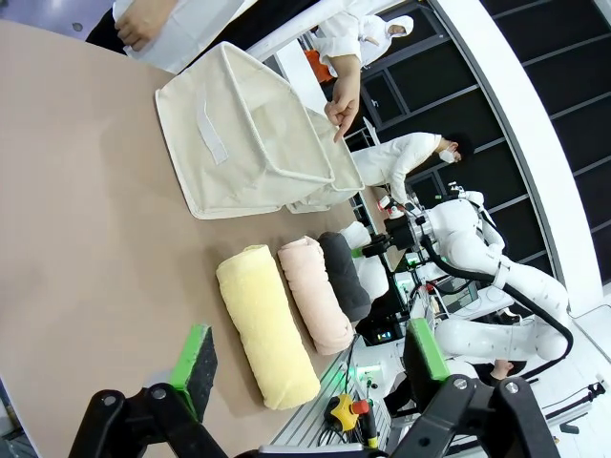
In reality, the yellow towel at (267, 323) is 2.9 inches wide.
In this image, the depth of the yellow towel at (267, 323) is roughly 16.7 inches.
